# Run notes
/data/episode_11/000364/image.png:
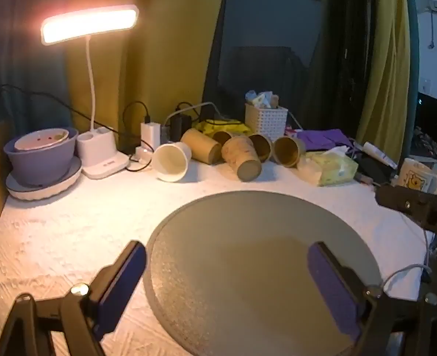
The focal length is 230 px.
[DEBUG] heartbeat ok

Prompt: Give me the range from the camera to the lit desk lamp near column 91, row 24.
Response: 23.6 centimeters

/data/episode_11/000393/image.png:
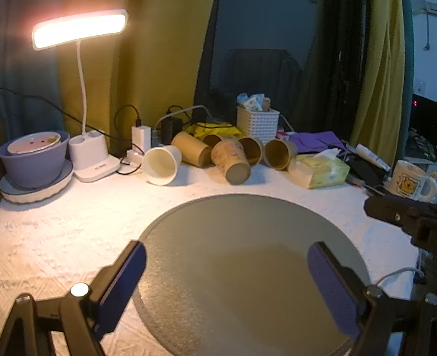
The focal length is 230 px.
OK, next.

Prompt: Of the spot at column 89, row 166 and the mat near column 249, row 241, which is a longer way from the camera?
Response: the spot at column 89, row 166

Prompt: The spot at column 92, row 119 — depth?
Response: 43.3 centimeters

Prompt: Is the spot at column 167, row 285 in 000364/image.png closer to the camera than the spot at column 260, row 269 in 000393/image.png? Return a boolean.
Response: true

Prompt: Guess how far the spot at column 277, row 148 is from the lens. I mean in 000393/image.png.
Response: 53.4 centimeters

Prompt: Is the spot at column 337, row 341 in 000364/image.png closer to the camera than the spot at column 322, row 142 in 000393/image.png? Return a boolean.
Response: true

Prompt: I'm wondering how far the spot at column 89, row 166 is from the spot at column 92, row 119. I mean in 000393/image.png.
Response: 10.6 centimeters

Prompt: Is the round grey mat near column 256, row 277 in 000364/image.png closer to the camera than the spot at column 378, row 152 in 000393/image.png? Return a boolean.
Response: true

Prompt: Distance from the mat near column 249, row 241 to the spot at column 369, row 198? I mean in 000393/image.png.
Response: 17.7 centimeters

